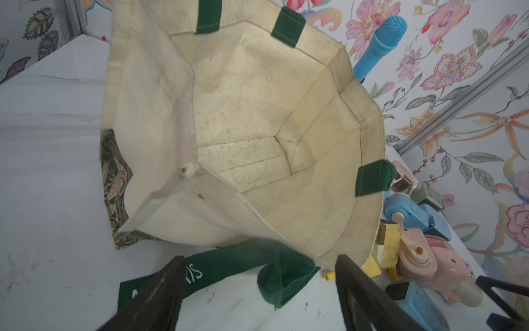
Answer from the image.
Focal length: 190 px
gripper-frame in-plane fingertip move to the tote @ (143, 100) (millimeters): left 91, then up 63
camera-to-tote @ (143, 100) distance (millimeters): 141
